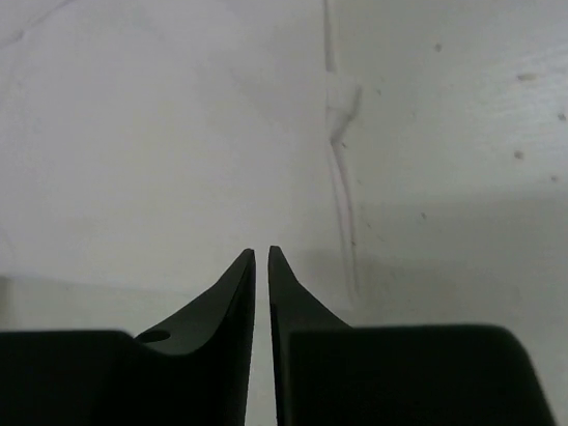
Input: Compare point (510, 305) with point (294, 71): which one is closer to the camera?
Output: point (510, 305)
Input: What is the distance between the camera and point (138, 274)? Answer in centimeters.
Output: 27.5 cm
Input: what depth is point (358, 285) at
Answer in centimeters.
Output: 19.7 cm
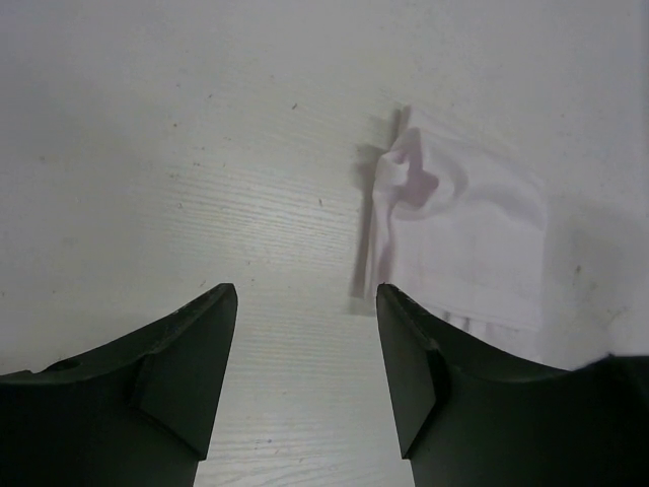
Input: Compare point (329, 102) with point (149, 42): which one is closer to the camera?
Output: point (149, 42)
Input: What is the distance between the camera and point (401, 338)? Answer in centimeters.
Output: 10.8 cm
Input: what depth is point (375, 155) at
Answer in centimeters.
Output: 28.7 cm
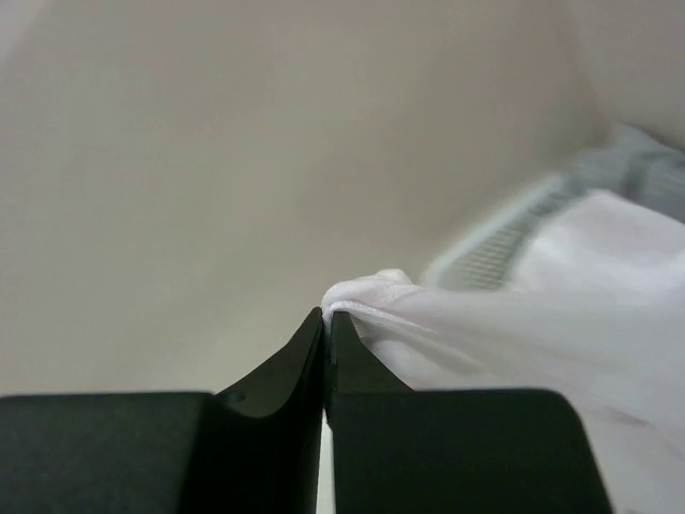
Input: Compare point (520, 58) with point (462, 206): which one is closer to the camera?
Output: point (520, 58)
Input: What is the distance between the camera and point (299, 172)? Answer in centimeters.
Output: 40.2 cm
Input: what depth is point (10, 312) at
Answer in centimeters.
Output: 42.2 cm
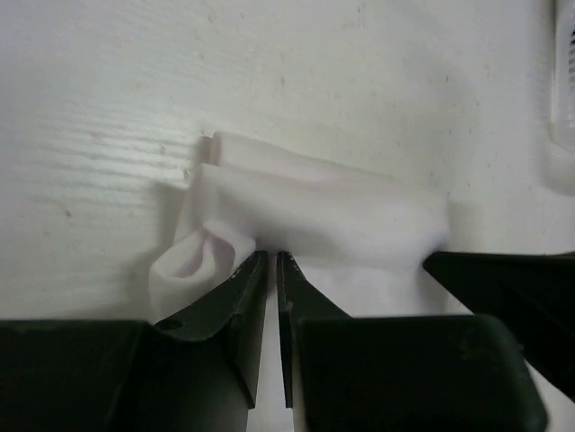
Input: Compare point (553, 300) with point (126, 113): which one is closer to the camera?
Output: point (126, 113)
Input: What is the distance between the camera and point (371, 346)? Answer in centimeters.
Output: 3.2 cm
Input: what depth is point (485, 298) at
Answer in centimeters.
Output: 19.1 cm
